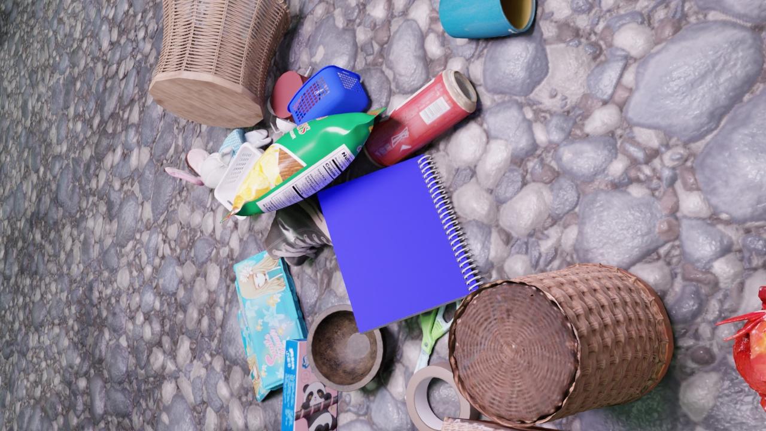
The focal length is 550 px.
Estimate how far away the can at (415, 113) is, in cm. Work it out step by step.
Opposite edges: (367, 156), (471, 82)
Real size: about 17.8 cm
Apparent size = sqrt((471 - 367)^2 + (156 - 82)^2) = 128 px
Distance from the camera = focal length * real size / apparent size = 550 * 17.8 / 128 = 76.5 cm
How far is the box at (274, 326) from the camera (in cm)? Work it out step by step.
Opposite edges: (254, 255), (282, 387)
Real size: about 23.2 cm
Apparent size = sqrt((282 - 254)^2 + (387 - 255)^2) = 135 px
Distance from the camera = focal length * real size / apparent size = 550 * 23.2 / 135 = 94.5 cm
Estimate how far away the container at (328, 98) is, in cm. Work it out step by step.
Opposite edges: (287, 108), (366, 92)
Real size: about 12.8 cm
Apparent size = sqrt((366 - 287)^2 + (108 - 92)^2) = 81 px
Distance from the camera = focal length * real size / apparent size = 550 * 12.8 / 81 = 86.9 cm
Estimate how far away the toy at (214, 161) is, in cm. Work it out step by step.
Opposite edges: (164, 170), (271, 139)
Real size: about 21.6 cm
Apparent size = sqrt((271 - 164)^2 + (170 - 139)^2) = 111 px
Distance from the camera = focal length * real size / apparent size = 550 * 21.6 / 111 = 107.0 cm
